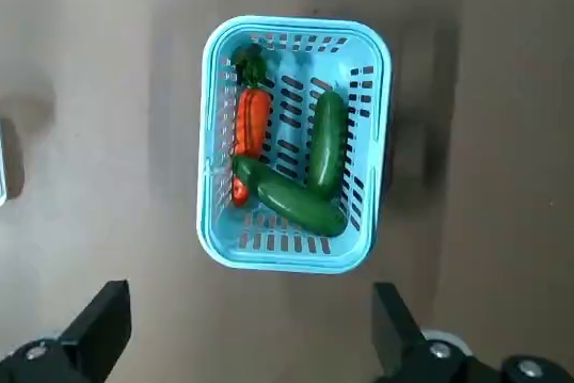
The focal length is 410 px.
the red carrot-like vegetable at column 250, row 65 side-to-side offset ... Left 28 mm
tool tip to the red carrot-like vegetable at column 250, row 65 along axis ... 412 mm
